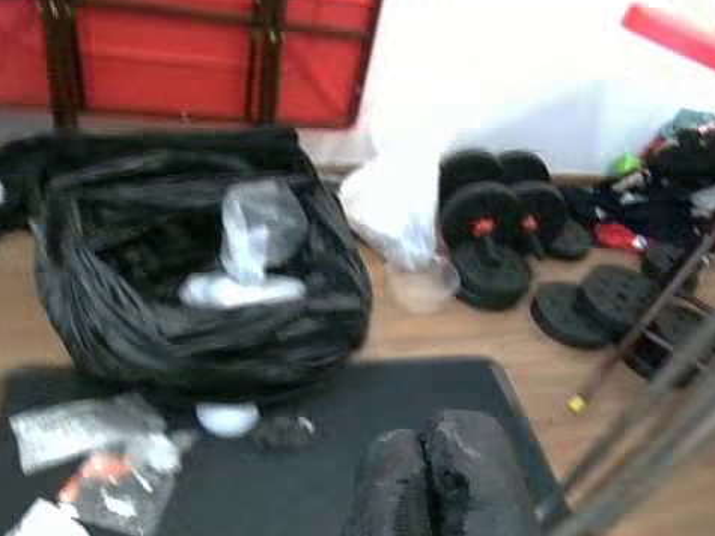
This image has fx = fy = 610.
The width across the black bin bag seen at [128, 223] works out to 0.456 m.
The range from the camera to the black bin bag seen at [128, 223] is 0.896 m.
